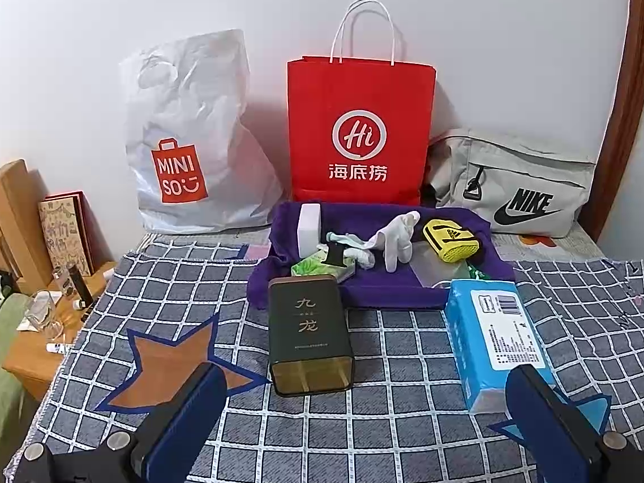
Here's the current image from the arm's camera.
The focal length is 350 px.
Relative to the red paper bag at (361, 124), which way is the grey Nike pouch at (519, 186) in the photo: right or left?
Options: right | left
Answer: right
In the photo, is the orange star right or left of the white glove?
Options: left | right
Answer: left
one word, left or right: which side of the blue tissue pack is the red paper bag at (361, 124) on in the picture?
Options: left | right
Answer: left
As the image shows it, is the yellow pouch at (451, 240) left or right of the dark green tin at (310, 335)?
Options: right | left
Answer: right
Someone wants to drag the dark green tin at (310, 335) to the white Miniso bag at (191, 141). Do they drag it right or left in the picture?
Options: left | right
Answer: left
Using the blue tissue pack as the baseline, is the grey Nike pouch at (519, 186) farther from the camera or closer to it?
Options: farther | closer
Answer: farther
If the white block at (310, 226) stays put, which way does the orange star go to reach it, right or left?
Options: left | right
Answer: right
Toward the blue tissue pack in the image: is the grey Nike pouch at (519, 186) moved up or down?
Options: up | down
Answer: down
